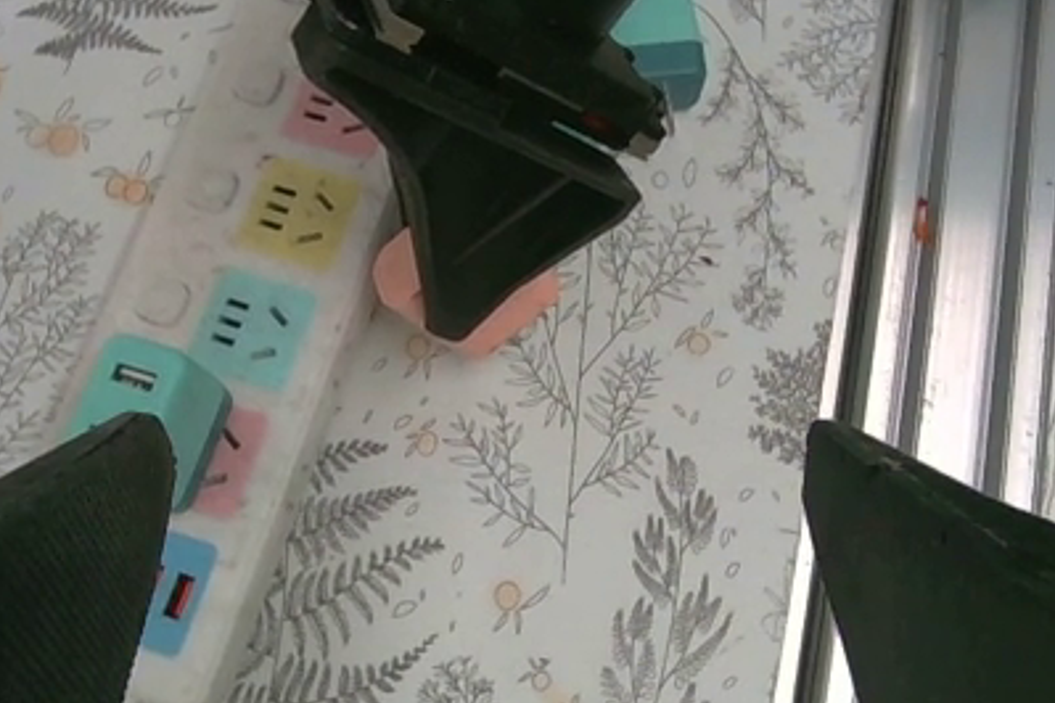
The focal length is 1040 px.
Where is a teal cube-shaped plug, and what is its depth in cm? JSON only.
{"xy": [141, 373], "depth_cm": 28.3}
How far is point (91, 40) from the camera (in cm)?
40.1
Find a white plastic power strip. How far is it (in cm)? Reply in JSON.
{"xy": [247, 268], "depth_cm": 33.9}
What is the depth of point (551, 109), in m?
0.261
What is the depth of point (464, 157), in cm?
26.9
